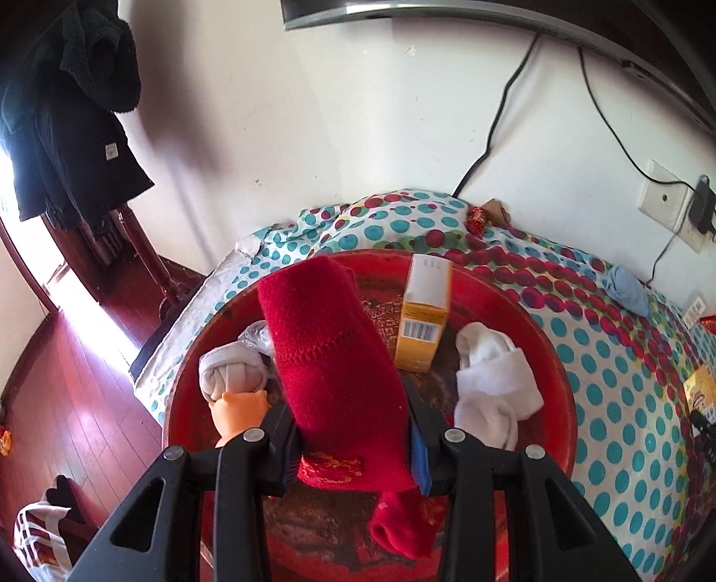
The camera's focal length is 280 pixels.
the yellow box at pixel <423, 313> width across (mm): 30
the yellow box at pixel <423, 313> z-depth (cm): 16.9
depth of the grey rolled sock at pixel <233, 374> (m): 0.193
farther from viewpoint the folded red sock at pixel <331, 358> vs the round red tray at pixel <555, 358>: round red tray
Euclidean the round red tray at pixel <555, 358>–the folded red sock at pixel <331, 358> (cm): 19.9
